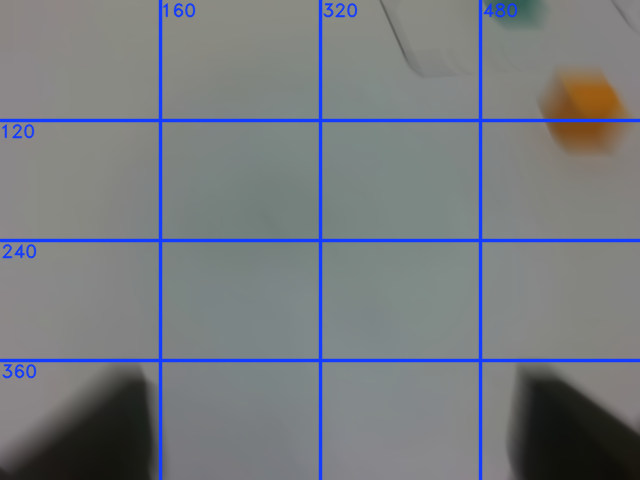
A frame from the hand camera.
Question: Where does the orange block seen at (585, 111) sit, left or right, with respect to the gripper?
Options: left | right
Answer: right

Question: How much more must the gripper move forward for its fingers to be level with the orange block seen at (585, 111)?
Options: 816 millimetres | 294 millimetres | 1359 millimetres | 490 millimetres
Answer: 294 millimetres

